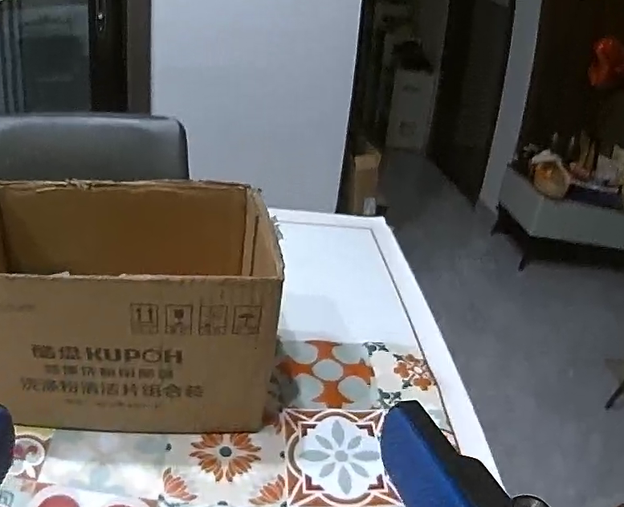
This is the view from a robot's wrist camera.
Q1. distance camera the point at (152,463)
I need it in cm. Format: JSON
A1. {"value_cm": 33.4}

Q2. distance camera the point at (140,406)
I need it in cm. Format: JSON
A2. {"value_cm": 33.5}

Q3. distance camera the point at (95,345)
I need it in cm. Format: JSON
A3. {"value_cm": 29.7}

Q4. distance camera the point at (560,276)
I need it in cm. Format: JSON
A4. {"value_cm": 231.6}

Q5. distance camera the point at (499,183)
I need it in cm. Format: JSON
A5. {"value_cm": 261.6}

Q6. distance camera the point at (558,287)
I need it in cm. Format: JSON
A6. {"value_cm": 222.2}

